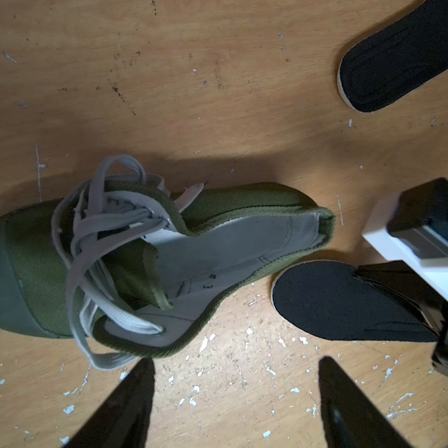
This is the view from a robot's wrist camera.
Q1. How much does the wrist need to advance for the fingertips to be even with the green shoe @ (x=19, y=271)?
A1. around 7.1 cm

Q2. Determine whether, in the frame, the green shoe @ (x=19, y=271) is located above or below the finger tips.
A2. above

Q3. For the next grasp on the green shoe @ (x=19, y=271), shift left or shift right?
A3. left

